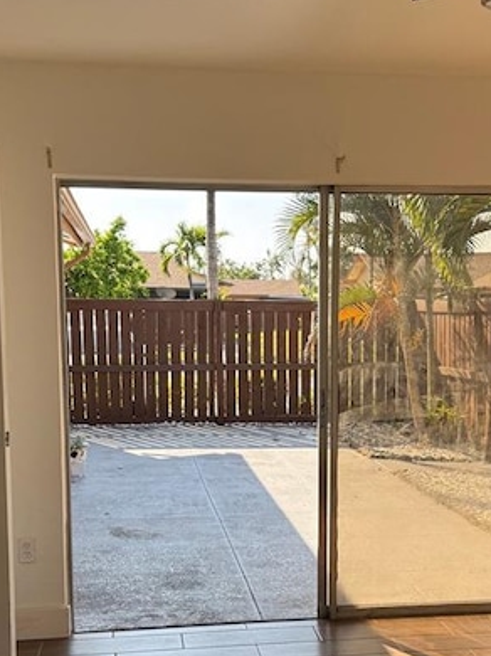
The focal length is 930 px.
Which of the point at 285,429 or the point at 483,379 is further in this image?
the point at 285,429

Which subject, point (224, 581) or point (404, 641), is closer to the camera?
point (404, 641)

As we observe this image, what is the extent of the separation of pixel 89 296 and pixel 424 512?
8.41 m

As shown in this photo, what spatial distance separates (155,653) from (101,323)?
6.82m

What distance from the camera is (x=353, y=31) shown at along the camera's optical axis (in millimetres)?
3534

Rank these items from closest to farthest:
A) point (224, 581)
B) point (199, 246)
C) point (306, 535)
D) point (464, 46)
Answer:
point (464, 46), point (224, 581), point (306, 535), point (199, 246)

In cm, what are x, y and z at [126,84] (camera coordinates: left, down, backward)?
(49, -101, -408)

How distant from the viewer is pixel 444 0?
314 centimetres

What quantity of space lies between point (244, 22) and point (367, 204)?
114 centimetres

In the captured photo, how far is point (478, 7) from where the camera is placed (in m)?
3.19

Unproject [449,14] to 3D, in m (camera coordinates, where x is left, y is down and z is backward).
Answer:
(-0.70, -1.06, -3.29)

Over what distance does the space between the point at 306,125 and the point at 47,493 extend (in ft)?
6.44

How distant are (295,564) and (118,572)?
99 centimetres

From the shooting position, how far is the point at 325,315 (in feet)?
14.0

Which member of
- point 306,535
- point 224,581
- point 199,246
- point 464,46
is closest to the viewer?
point 464,46

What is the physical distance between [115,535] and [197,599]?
149 centimetres

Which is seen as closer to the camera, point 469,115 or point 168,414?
point 469,115

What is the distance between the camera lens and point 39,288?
406cm

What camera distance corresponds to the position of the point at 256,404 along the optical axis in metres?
10.6

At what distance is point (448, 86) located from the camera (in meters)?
4.23

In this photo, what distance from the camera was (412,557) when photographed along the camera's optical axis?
4340mm

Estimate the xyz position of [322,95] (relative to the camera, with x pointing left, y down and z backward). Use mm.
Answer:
(-337, -1001, -4179)

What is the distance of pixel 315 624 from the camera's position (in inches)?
164
